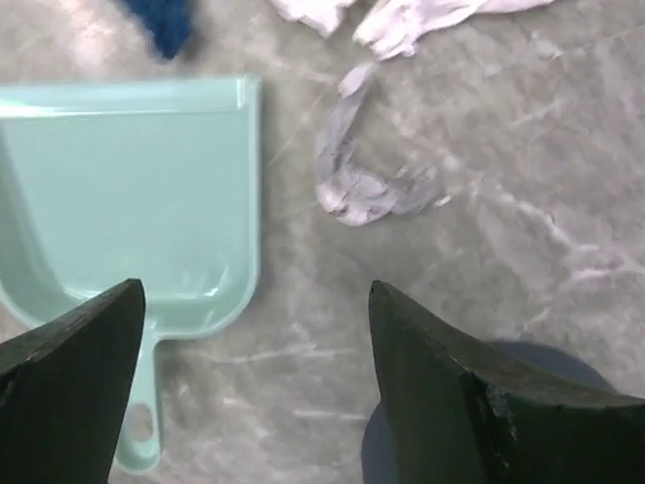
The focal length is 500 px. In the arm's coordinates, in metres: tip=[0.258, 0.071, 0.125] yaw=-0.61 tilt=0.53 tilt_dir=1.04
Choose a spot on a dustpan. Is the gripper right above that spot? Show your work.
Dustpan: pixel (106, 183)
Spot straight below the gripper: (275, 190)
Error right in the image ≈ -0.089 m
Error up in the image ≈ 0.004 m
Image right, in the arm's axes = (cos(yaw), sin(yaw)) = (cos(-0.61), sin(-0.61)) = (0.820, -0.573)
Image up, in the arm's axes = (-sin(yaw), cos(yaw)) = (0.573, 0.820)
Move = error right × image right + error up × image up = -0.089 × (0.820, -0.573) + 0.004 × (0.573, 0.820) = (-0.071, 0.054) m
New position = tip + move = (0.258, 0.071) + (-0.071, 0.054) = (0.187, 0.125) m
Length of the move = √((-0.071)² + 0.054²) = 0.089 m
Lined up (within 0.02 m)? 0.089 ≥ 0.02, so no
